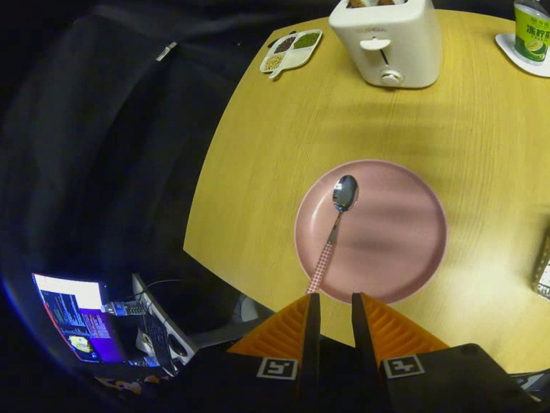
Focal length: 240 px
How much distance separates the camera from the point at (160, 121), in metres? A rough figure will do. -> Close to 0.80 metres.
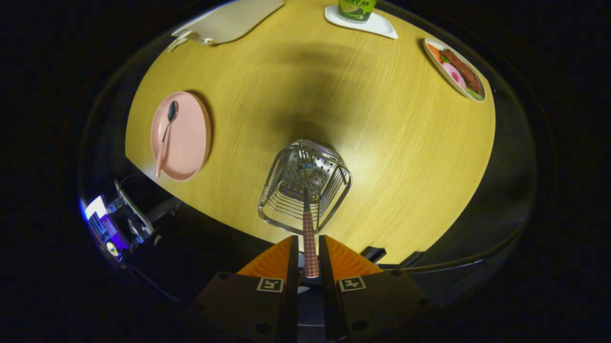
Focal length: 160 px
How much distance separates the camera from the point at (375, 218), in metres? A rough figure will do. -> Close to 0.28 metres.
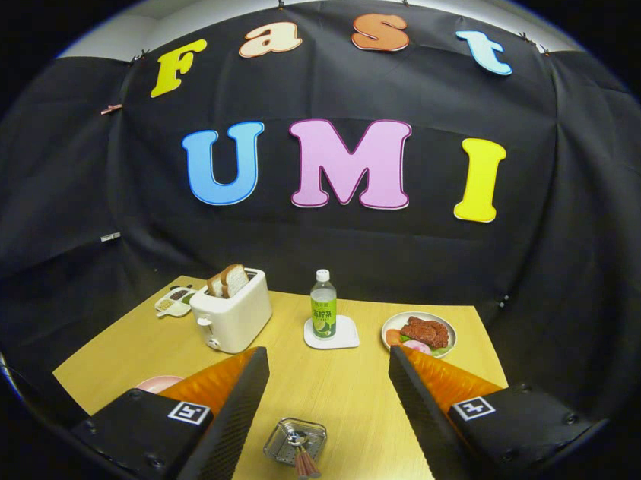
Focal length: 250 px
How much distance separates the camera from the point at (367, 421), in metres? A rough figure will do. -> Close to 0.34 metres.
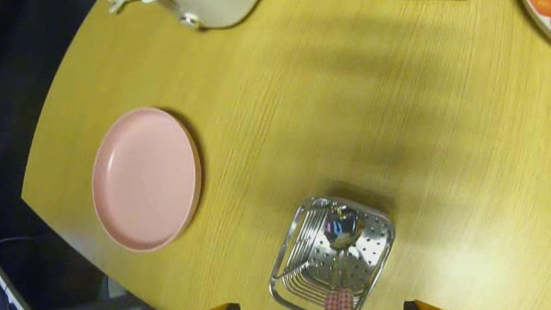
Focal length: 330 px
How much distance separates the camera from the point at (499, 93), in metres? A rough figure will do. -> Close to 0.28 metres.
